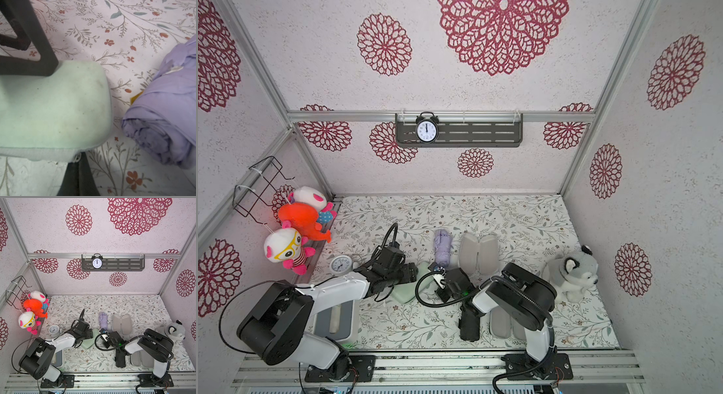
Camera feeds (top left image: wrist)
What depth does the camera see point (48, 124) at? about 75 mm
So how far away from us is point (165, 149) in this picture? about 89 mm
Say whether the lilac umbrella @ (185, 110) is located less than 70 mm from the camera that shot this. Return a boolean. false
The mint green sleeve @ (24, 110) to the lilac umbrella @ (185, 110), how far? about 117 mm
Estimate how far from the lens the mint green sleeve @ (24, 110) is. about 75 mm
